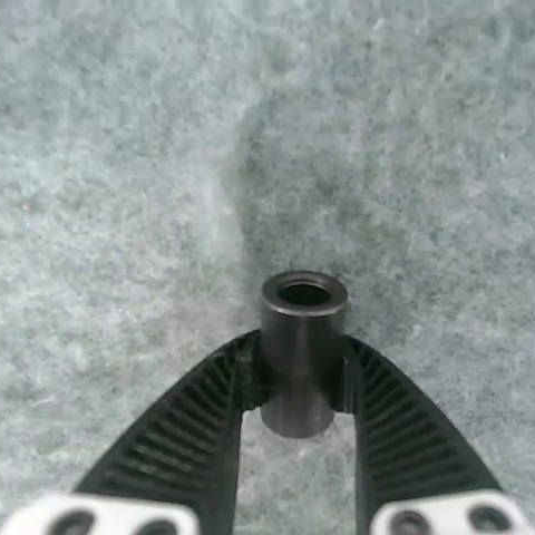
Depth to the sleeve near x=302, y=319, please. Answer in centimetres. 10.3
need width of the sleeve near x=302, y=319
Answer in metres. 0.018
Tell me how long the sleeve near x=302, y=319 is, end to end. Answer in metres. 0.040
